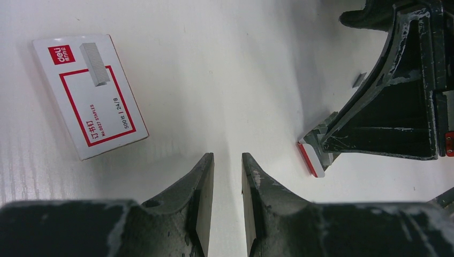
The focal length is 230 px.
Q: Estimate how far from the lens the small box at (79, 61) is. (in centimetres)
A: Somewhere near 13.0 centimetres.
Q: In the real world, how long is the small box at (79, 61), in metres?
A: Approximately 0.067 metres.
